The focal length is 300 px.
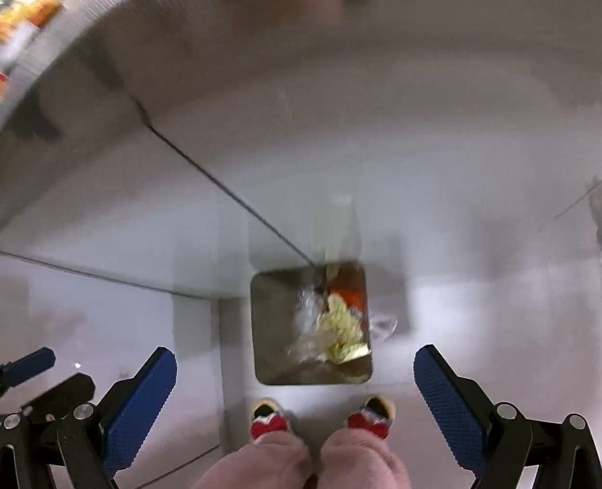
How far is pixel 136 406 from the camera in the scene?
0.070 metres

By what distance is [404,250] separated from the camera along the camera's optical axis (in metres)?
0.425

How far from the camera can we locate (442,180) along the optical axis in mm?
213

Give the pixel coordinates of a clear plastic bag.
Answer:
(308, 313)

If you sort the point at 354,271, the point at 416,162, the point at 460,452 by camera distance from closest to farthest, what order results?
the point at 460,452 → the point at 416,162 → the point at 354,271

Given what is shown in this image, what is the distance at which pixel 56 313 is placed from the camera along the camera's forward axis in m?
0.342

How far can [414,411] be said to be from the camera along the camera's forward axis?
65.5 cm

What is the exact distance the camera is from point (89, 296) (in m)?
0.418

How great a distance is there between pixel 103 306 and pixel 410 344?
72.1 centimetres

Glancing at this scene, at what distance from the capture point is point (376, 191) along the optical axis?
0.760 ft

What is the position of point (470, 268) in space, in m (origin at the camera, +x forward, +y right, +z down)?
(0.654, 0.429, 0.053)

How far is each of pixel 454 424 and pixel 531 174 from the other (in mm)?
221

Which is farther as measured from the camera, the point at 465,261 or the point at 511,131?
the point at 465,261

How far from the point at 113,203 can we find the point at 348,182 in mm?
189

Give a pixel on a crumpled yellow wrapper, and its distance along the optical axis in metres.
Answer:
[341, 328], 0.446 metres

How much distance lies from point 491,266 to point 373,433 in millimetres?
515

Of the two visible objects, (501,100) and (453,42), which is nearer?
(453,42)

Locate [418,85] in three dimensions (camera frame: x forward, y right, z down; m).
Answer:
(0.115, 0.054, -0.074)

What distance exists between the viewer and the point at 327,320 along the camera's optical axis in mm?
462
